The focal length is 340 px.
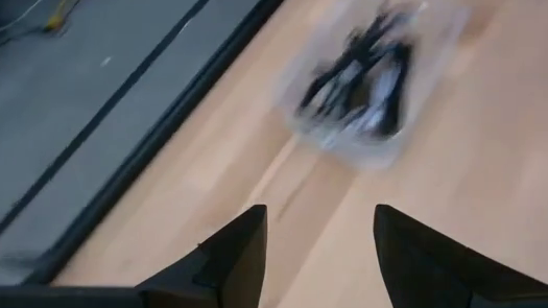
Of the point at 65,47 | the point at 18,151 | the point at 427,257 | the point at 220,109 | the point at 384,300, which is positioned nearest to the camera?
the point at 427,257

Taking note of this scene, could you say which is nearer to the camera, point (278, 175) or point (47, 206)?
point (278, 175)

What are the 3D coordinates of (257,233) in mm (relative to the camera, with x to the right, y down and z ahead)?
(-4, 21, 88)

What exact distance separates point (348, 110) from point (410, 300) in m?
0.342

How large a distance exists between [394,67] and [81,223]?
0.417 metres

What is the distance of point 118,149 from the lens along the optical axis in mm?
1549

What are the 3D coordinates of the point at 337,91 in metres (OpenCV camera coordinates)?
(0.080, -0.078, 0.422)

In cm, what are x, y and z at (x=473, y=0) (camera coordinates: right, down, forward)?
(26.3, -20.2, 43.8)

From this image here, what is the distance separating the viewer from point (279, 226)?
0.358 metres

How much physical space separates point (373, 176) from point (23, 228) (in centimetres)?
163.5

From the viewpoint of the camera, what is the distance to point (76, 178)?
60.09 inches

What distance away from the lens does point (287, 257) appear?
1.114 ft

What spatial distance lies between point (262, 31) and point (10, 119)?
6.268ft

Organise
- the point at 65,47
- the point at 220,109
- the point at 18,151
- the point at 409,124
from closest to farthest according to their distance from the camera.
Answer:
the point at 409,124
the point at 220,109
the point at 18,151
the point at 65,47

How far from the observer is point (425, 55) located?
1.364 feet

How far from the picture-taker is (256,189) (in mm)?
386

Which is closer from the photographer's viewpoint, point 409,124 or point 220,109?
point 409,124

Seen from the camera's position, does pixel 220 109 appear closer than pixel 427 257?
No

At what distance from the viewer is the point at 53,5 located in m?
2.316

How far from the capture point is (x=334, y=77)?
0.433 metres

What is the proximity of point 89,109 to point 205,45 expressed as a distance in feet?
2.188

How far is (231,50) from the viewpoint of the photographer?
488mm

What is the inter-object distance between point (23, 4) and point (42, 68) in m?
0.672
